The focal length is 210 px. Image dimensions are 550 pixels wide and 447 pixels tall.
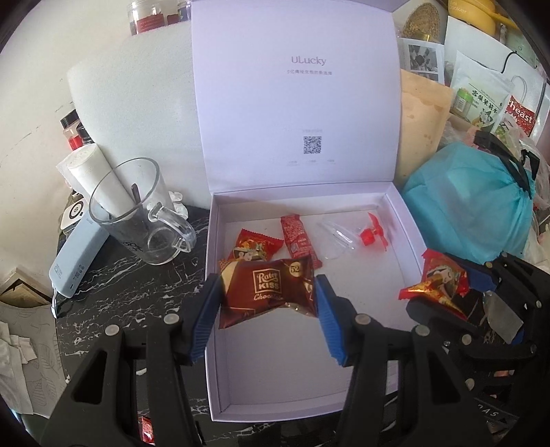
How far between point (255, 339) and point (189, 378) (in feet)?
0.279

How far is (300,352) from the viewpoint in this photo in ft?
0.589

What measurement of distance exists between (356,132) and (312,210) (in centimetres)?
11.3

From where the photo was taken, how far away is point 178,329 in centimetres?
6.7

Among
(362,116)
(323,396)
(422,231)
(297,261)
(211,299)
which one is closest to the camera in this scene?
(211,299)

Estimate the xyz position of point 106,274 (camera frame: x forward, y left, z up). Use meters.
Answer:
(0.230, 0.231, -0.076)

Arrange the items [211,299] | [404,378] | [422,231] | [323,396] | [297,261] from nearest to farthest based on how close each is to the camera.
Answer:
[404,378], [211,299], [297,261], [323,396], [422,231]

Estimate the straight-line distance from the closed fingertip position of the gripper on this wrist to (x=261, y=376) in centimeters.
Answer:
12.2

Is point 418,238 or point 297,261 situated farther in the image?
point 418,238

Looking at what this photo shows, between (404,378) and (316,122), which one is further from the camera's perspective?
(316,122)

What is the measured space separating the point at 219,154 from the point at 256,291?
0.149 meters

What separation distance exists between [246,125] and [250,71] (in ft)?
0.185

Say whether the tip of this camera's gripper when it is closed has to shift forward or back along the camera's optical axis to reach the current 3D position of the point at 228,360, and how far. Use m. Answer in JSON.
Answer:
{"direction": "forward", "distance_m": 0.045}

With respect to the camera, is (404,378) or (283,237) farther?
(283,237)

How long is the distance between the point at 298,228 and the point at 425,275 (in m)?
0.163

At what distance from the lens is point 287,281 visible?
0.381ft

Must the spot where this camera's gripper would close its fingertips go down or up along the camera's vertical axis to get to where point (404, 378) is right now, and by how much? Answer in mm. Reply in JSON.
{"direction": "down", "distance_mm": 20}

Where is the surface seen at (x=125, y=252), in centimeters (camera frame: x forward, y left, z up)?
(25.1, 20.4, -4.5)

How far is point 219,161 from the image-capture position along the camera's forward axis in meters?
0.209

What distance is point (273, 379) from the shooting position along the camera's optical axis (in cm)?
16.4

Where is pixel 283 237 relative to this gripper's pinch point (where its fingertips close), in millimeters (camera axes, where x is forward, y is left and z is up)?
(125, -18, 15)

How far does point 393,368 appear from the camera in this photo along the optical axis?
157 mm

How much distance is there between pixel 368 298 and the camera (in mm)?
207

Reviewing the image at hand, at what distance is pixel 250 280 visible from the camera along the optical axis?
11.5 cm

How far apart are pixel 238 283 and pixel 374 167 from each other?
0.674 ft

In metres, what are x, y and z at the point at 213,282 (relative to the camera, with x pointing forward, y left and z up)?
(0.103, 0.028, -0.032)

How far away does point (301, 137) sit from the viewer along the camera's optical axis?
0.662 ft
